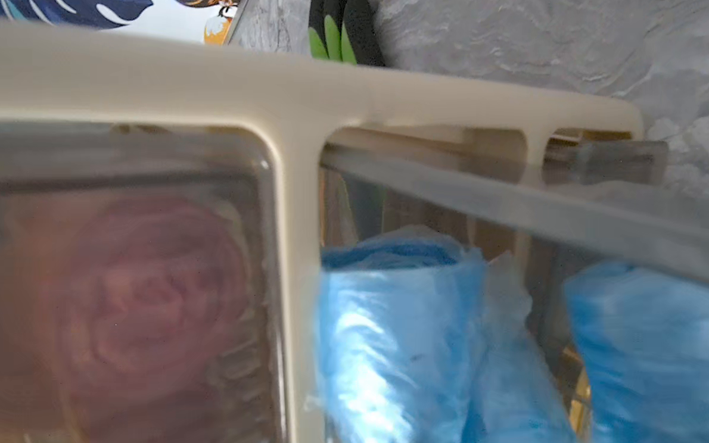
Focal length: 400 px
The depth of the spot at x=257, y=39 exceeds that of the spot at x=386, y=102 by 40.6 cm.
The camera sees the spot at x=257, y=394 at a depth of 8.4 cm.
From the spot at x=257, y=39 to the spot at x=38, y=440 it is 48.1 cm.
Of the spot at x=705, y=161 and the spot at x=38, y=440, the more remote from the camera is the spot at x=705, y=161.
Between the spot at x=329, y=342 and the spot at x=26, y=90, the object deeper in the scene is the spot at x=329, y=342.
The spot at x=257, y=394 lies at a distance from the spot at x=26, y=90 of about 5.9 cm.
